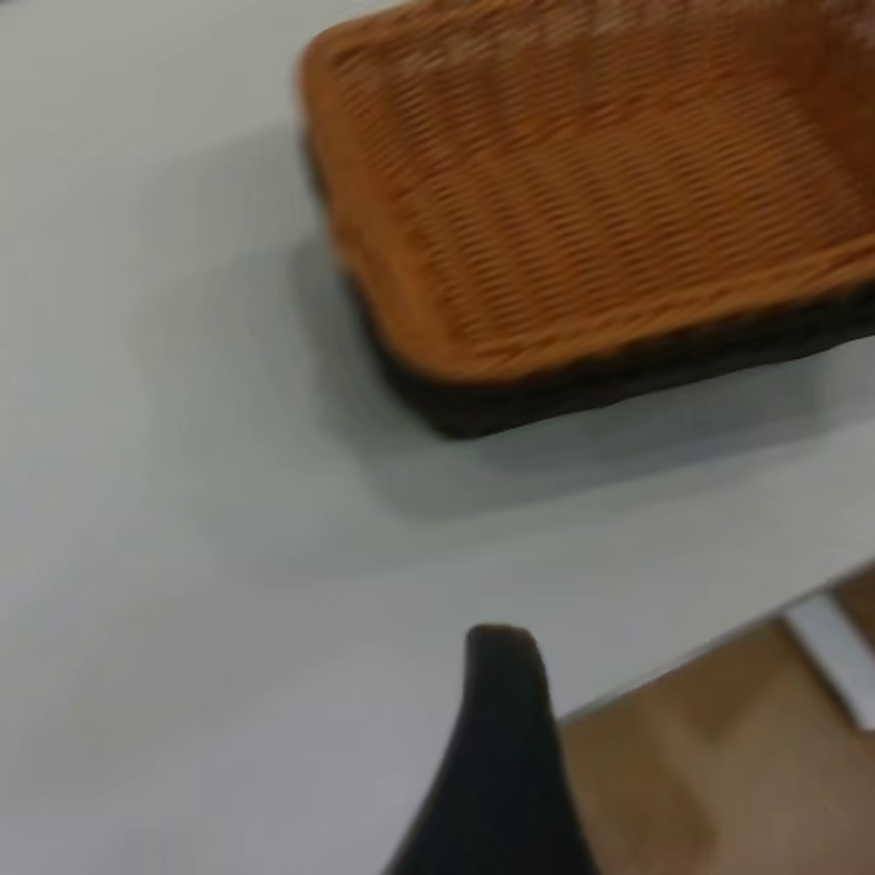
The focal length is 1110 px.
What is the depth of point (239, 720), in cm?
50.5
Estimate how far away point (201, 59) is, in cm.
73.3
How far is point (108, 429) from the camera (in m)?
0.583
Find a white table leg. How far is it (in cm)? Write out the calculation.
Position in the image: (848, 662)
Edge pixels: (825, 678), (868, 647)
Size in pixels = sqrt((868 - 825)**2 + (678 - 647)**2) = 53 px
True size ~ 6.8 cm
Depth = focal length * true size / size in pixels = 1110 * 6.8 / 53 = 142.4 cm
